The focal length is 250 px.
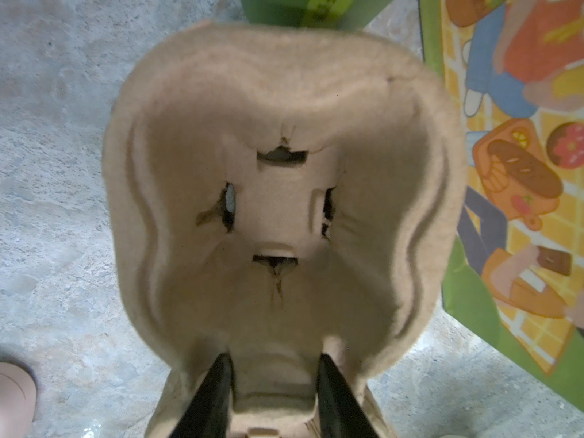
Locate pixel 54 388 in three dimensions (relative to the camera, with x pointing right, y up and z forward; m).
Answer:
(-0.165, -0.109, 0.151)

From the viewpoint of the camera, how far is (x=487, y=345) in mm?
197

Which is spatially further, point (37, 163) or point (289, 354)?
point (37, 163)

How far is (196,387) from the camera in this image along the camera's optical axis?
0.082 meters

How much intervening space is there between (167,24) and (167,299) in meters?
0.132

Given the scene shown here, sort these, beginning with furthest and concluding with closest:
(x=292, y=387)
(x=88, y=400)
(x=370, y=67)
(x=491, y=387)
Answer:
1. (x=491, y=387)
2. (x=88, y=400)
3. (x=292, y=387)
4. (x=370, y=67)

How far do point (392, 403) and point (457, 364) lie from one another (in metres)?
0.056

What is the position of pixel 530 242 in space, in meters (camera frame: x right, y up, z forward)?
(0.105, -0.010, 0.120)

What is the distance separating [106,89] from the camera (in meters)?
0.126

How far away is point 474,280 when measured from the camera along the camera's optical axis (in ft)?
0.505

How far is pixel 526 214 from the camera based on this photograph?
0.119m

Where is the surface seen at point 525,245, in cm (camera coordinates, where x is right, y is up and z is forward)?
(10.5, -1.1, 12.2)

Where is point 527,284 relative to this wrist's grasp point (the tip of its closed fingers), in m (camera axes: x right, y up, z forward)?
(0.119, 0.025, 0.033)

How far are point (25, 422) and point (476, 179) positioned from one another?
1.003 ft

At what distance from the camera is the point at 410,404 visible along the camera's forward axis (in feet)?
0.646

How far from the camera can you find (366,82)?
0.068 meters

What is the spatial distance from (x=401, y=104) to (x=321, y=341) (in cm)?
8.0

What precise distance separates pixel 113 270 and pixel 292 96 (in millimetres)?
149

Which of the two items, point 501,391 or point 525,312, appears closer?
point 525,312

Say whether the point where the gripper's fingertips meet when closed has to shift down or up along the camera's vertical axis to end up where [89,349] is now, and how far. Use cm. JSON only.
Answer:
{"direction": "down", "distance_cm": 2.9}

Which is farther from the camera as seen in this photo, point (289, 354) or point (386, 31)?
point (386, 31)

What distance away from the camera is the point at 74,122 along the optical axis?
0.126m

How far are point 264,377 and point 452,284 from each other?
0.471ft

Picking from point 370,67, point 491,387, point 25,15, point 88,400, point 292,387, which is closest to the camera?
point 370,67

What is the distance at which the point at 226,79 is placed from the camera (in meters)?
0.065

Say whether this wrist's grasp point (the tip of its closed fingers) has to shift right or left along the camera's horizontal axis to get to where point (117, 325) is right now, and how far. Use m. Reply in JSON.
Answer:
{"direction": "left", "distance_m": 0.106}

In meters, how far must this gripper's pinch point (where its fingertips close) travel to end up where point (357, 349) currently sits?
0.035
